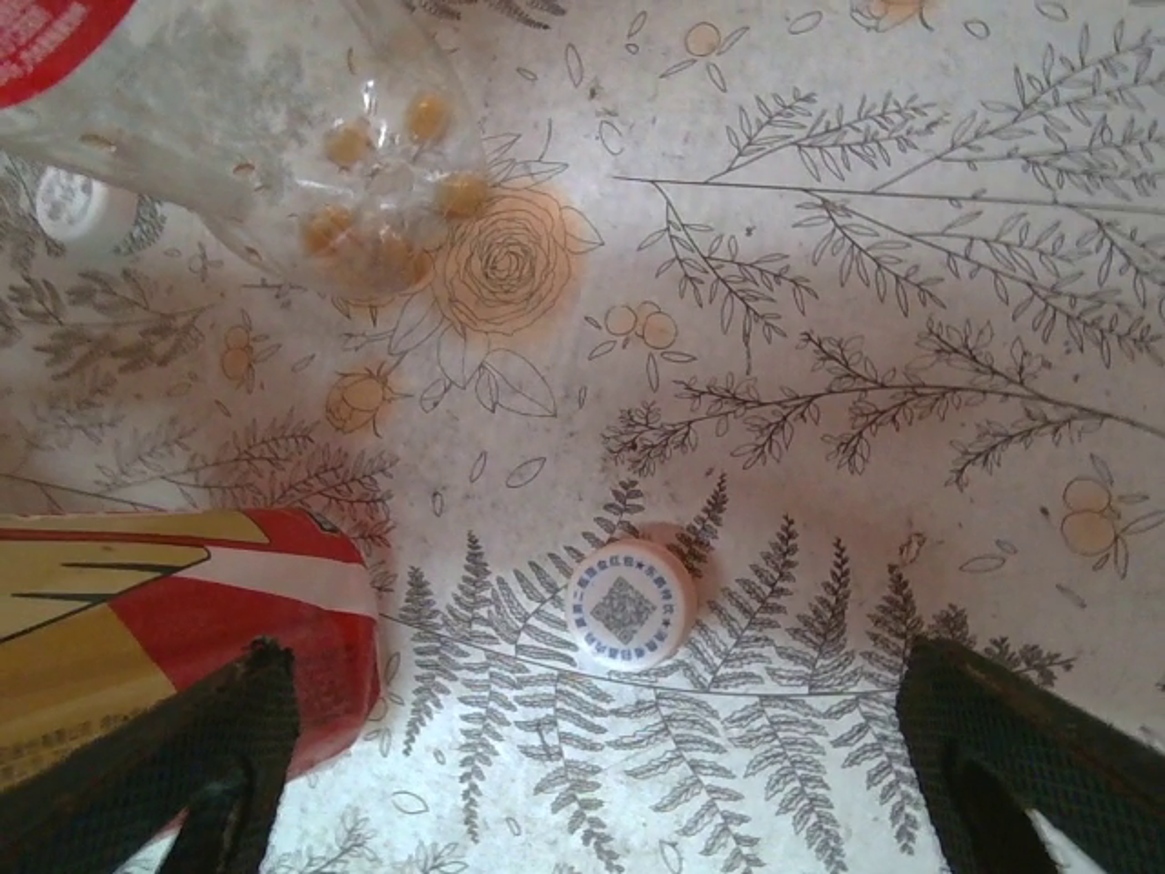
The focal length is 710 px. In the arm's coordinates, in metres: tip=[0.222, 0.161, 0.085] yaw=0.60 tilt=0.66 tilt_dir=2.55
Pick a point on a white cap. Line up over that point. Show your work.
White cap: pixel (632, 607)
Going straight down, the gripper lands at: (679, 625)
Gap right in the image ≈ -0.011 m
Gap up in the image ≈ 0.004 m
Image right, in the arm's axes = (cos(yaw), sin(yaw)) = (cos(0.60), sin(0.60)) = (0.825, 0.565)
Image up, in the arm's axes = (-sin(yaw), cos(yaw)) = (-0.565, 0.825)
Move = gap right · image right + gap up · image up = -0.011 · (0.825, 0.565) + 0.004 · (-0.565, 0.825) = (-0.011, -0.003) m
New position = tip + move = (0.222, 0.161) + (-0.011, -0.003) = (0.211, 0.158) m
Distance to move = √((-0.011)² + (-0.003)²) = 0.011 m
Lined up before moving (within 0.02 m)? 0.011 < 0.02, so yes
